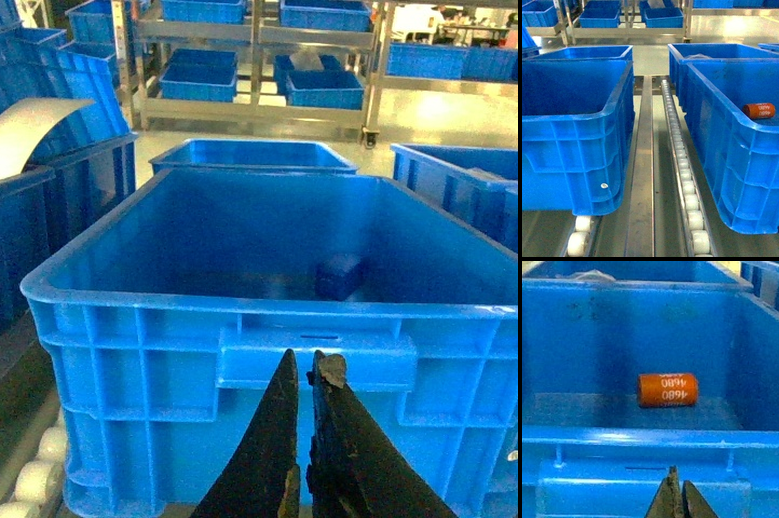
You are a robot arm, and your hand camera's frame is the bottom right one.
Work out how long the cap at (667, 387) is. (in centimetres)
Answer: 8.2 cm
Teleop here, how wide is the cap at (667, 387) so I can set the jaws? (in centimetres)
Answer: 4.5 cm
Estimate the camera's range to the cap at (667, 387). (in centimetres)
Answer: 60.0 cm
